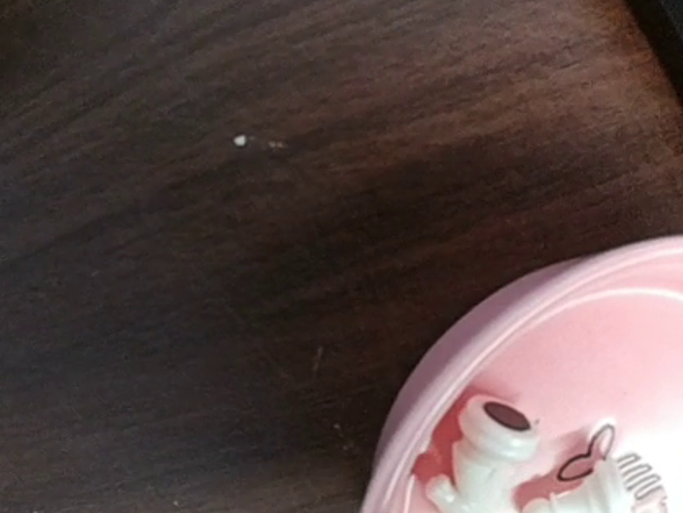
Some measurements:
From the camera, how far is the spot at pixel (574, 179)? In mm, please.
Looks like 126 mm.
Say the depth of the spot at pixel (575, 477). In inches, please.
Maybe 4.4 in.
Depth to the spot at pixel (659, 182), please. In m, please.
0.124 m.
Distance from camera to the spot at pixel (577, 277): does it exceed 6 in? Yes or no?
No.
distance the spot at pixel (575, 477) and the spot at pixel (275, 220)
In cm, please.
It comes to 9.5 cm.
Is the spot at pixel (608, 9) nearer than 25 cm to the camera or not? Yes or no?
Yes.
